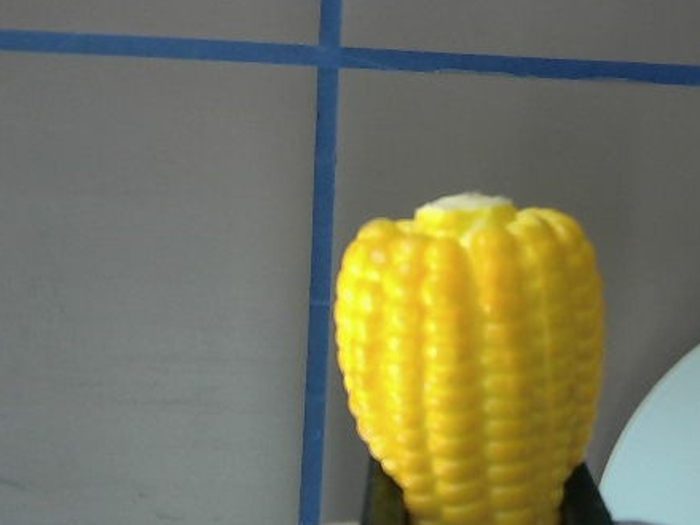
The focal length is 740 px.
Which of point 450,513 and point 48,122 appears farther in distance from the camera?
point 48,122

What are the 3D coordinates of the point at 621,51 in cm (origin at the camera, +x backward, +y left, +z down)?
(-33.7, -12.9, -10.0)

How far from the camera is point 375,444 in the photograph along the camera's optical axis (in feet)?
0.43

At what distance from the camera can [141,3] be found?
0.35 m

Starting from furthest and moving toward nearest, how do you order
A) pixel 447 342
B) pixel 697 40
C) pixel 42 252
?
pixel 42 252
pixel 697 40
pixel 447 342

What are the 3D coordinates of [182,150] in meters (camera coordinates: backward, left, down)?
(-0.353, 0.078, -0.053)

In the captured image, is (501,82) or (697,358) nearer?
(697,358)

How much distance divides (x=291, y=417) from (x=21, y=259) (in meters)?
0.15

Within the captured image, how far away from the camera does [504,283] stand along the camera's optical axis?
0.12 meters

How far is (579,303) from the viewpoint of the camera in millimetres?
124

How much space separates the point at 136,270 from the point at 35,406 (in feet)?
0.26

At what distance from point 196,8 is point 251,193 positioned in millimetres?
90

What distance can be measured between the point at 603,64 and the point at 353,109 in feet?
0.40

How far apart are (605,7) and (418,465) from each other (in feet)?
0.93

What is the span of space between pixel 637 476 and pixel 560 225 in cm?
21.0

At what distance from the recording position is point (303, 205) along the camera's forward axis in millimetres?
352

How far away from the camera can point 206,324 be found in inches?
14.15

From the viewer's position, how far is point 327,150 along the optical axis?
34.9 cm

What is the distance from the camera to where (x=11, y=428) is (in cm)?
36.9

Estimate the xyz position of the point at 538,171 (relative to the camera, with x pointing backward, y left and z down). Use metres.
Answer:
(-0.344, -0.090, -0.043)

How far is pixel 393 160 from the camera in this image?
0.35 metres

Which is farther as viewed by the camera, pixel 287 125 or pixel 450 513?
pixel 287 125

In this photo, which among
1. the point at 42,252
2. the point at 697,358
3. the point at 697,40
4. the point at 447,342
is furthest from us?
the point at 42,252
